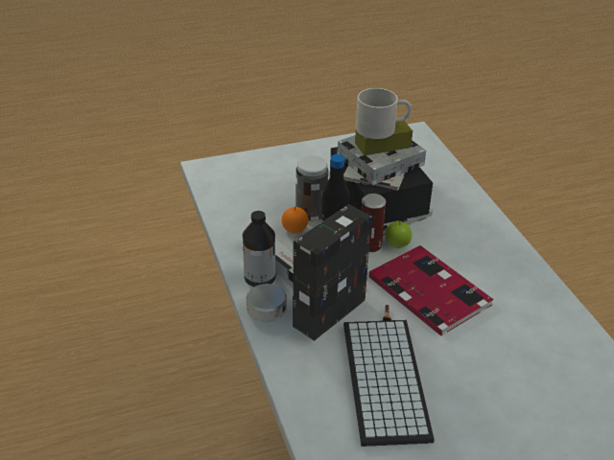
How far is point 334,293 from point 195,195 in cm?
57.1

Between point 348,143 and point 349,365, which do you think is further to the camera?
point 348,143

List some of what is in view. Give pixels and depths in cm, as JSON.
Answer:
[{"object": "jar", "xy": [311, 185], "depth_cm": 188.3}, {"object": "bottle", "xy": [259, 251], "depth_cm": 170.2}]

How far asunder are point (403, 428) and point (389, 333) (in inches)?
9.37

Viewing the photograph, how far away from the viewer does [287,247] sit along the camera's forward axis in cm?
187.3

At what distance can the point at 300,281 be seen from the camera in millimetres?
1576

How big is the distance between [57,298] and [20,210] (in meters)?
0.556

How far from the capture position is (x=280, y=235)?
1.909 metres

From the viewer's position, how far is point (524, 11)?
15.431ft

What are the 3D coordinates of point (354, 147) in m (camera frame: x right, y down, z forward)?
(0.111, -0.195, 1.911)

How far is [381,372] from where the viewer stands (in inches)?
61.31

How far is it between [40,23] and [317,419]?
3653mm

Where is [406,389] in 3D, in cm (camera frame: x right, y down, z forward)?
(18.6, 29.9, 152.5)

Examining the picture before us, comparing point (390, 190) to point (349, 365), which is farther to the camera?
point (390, 190)

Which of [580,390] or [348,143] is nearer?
[580,390]

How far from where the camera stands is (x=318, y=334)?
164.2 cm

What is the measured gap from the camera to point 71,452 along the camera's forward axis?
2.272 meters

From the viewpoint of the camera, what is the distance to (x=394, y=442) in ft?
4.721
